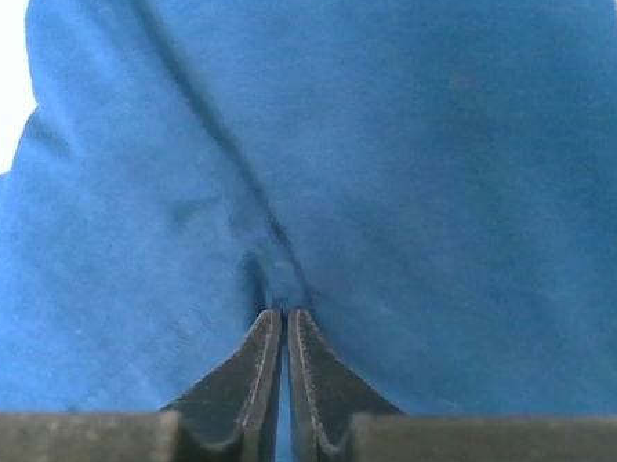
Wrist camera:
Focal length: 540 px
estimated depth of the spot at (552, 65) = 12 centimeters
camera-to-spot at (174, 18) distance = 13 centimeters
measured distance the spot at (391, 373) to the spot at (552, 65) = 9 centimeters
